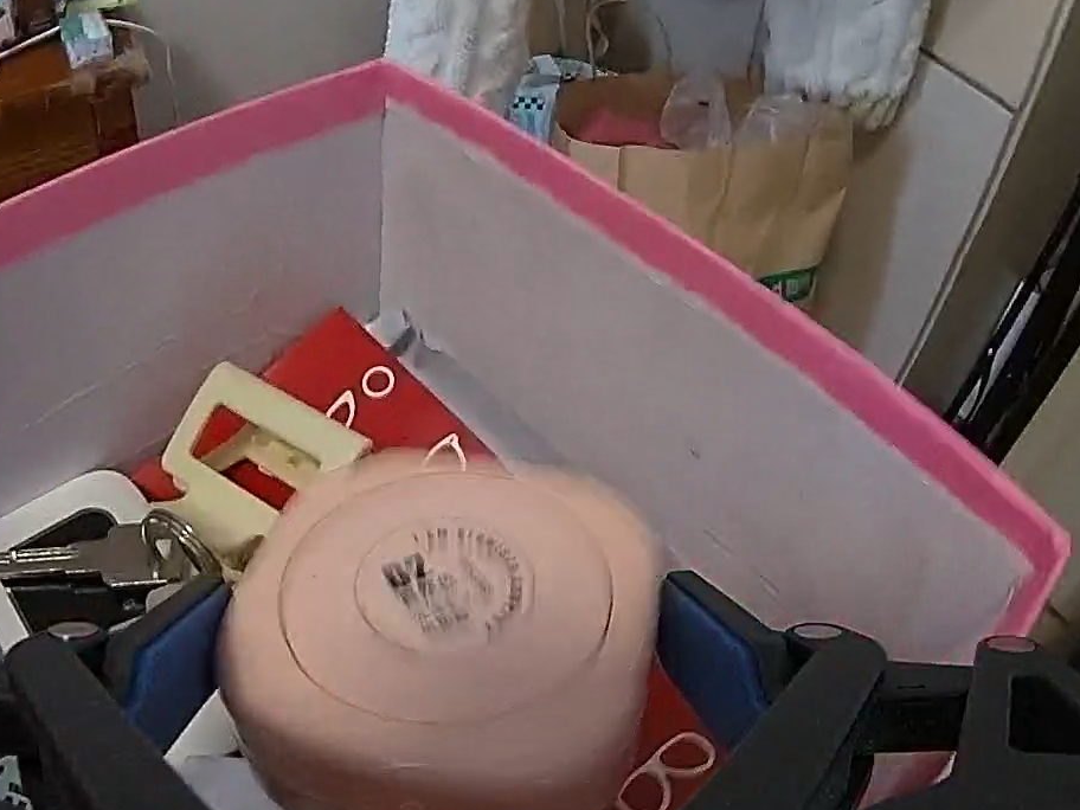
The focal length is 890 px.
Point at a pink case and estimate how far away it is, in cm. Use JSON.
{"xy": [447, 638], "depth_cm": 12.5}
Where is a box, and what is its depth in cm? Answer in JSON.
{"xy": [690, 258], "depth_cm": 18.2}
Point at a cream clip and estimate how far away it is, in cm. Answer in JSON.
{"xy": [251, 455], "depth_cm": 22.9}
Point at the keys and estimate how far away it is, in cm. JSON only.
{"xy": [91, 561], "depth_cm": 22.1}
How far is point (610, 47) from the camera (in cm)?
119.6
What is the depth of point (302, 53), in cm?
126.1
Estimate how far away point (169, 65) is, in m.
1.171
